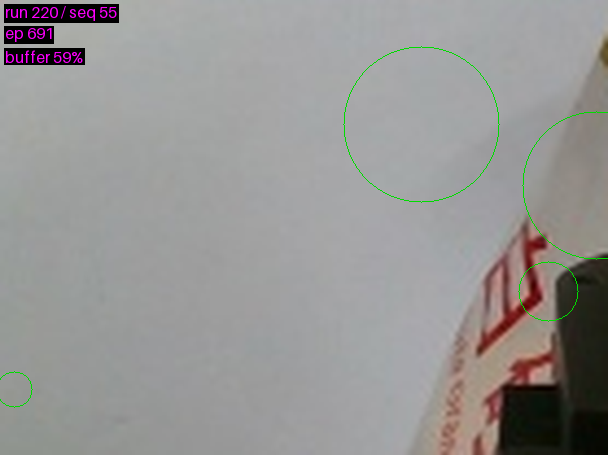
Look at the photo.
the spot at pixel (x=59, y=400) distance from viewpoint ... 308 millimeters.
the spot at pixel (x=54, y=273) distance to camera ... 333 millimeters.
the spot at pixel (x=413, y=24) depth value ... 418 millimeters.
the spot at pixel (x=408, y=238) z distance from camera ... 353 millimeters.
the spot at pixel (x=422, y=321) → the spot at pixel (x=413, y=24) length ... 147 millimeters.
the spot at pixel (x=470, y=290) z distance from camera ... 344 millimeters.
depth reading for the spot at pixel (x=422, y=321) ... 334 millimeters.
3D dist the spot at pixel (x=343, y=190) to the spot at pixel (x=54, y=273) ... 102 millimeters.
